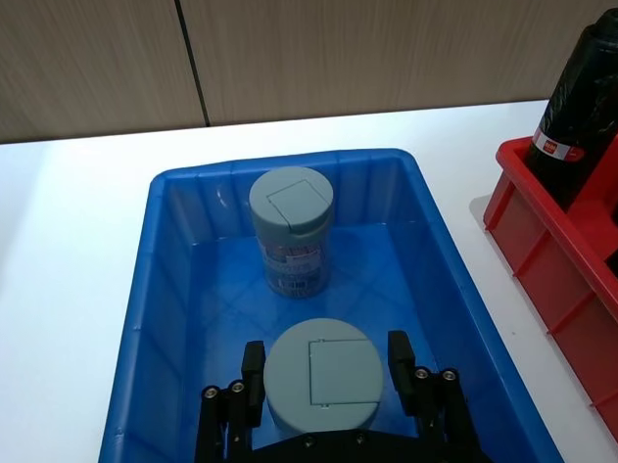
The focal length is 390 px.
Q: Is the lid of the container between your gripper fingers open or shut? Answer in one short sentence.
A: The lid is shut.
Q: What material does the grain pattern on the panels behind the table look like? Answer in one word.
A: Wood
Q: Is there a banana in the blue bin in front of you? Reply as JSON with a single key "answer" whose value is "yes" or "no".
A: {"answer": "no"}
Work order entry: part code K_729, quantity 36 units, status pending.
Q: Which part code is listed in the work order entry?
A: Part code K_729
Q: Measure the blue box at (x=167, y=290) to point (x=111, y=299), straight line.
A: 8.1 cm
